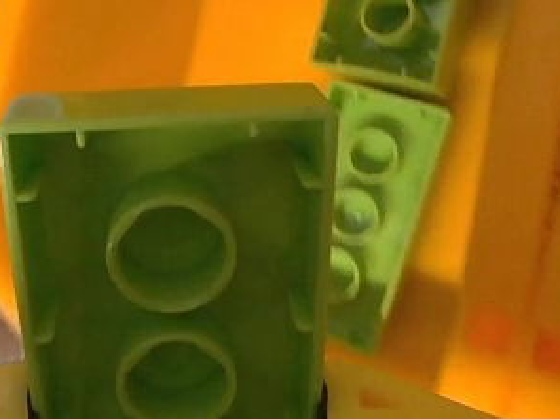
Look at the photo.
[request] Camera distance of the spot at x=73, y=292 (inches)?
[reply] 3.1 inches
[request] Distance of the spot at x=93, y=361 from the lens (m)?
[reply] 0.082 metres
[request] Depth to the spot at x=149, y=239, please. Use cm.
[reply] 7.7 centimetres
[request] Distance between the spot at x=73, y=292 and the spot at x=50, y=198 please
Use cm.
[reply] 1.1 centimetres
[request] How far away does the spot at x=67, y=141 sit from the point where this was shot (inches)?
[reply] 2.8 inches
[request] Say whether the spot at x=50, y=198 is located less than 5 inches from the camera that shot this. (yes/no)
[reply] Yes
